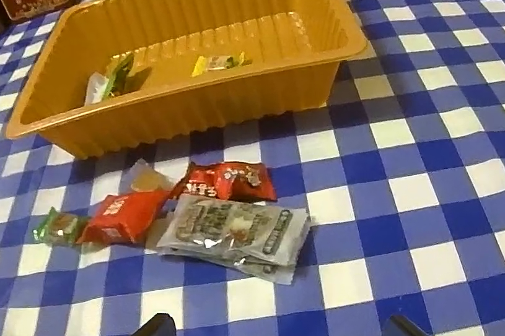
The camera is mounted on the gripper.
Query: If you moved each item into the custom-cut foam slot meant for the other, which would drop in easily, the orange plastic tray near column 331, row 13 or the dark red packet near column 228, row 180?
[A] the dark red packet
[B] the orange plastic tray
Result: [A] the dark red packet
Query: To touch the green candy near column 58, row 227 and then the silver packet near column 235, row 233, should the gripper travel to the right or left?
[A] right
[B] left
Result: [A] right
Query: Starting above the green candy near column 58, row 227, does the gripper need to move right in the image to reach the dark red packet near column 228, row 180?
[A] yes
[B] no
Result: [A] yes
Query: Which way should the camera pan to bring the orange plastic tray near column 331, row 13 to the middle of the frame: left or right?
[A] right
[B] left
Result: [A] right
